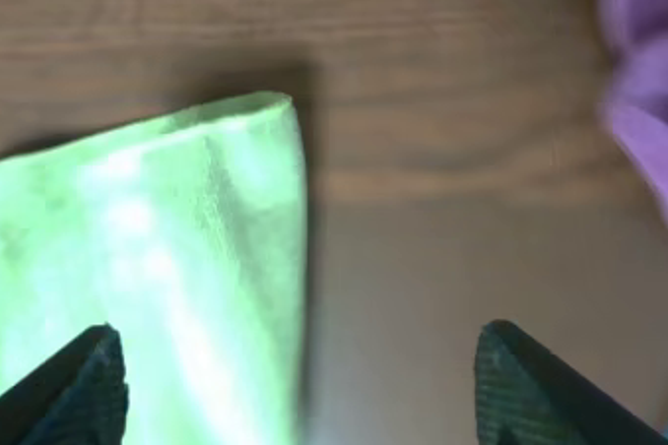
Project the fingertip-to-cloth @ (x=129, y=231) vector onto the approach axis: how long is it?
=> 7in
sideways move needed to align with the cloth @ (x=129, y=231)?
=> Left 3in
